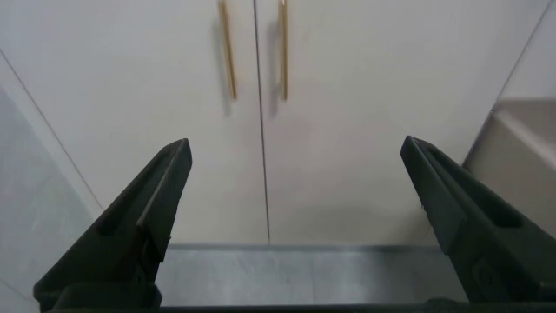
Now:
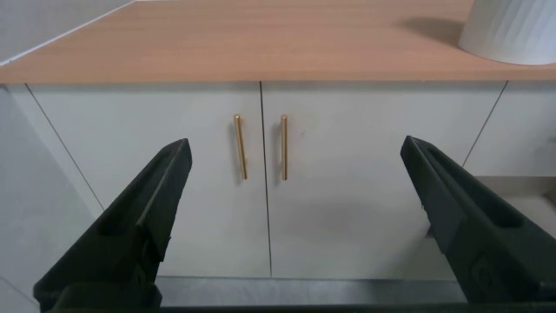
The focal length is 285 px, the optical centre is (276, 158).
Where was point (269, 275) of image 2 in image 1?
[267, 241]
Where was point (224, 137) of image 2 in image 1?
[207, 39]
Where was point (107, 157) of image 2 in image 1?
[62, 73]
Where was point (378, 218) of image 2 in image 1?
[395, 163]
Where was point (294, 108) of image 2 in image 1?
out of view
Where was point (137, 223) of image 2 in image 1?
on the gripper
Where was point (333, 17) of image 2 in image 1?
out of view
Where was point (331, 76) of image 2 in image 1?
out of view
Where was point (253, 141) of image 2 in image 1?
[243, 45]
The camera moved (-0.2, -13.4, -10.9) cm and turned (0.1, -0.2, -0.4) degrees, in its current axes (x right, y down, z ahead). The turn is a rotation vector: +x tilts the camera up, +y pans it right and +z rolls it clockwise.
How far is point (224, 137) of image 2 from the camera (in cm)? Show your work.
Match in image 1: (207, 39)
Lens distortion: small
With the camera's turn undone = (207, 39) rotated by (-0.1, 0.2, 0.4) degrees = (209, 39)
Parallax in y = 39 - 137 = -98 px
Pixels from centre = 39 - 158 = -119 px
Depth = (focal length * move down - pixels from centre * move ahead) / parallax = (285 * (-13.4) - (-119) * (-10.9)) / (-98) = (-3819 - 1297.1) / (-98) = -5116.1 / (-98) = 52.2 cm
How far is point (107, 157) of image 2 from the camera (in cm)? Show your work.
Match in image 1: (62, 73)
Lens distortion: small
With the camera's turn undone = (62, 73) rotated by (-0.1, 0.2, 0.4) degrees = (64, 72)
Parallax in y = 72 - 157 = -85 px
Pixels from centre = 72 - 158 = -86 px
Depth = (focal length * move down - pixels from centre * move ahead) / parallax = (285 * (-13.4) - (-86) * (-10.9)) / (-85) = (-3819 - 937.4) / (-85) = -4756.4 / (-85) = 56.0 cm
